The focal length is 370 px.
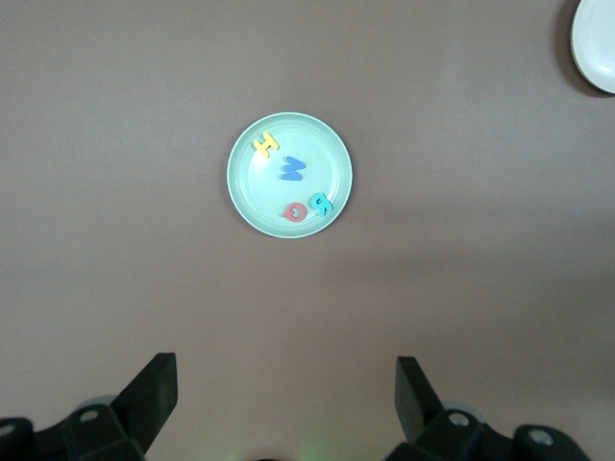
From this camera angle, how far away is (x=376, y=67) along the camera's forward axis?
59.4 centimetres

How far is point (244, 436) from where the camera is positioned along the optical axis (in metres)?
0.702

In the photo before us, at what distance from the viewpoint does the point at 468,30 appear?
23.28 inches

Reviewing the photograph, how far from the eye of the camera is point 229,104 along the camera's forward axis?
59.2 cm

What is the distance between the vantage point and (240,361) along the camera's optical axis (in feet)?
2.210

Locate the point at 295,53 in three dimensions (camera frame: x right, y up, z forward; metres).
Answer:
(-0.024, 0.286, 0.584)

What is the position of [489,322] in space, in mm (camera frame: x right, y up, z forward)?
(332, -162, 686)

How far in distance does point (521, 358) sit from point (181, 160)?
0.715 metres

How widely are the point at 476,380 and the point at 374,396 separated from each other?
198 mm

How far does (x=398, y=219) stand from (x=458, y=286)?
0.557 feet

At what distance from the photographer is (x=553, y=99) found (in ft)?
2.027

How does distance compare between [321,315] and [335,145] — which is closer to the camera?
[335,145]

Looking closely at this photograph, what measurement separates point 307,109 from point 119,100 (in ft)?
0.971

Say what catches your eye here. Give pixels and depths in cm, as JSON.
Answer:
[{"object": "green plate", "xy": [333, 161], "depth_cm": 60.7}, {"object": "cream plate", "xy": [598, 49], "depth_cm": 60.5}]

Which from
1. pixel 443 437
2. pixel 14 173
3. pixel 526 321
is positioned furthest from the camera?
pixel 526 321

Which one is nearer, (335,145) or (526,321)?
(335,145)

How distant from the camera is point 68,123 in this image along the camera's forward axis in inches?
23.01

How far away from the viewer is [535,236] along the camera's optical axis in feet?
2.166
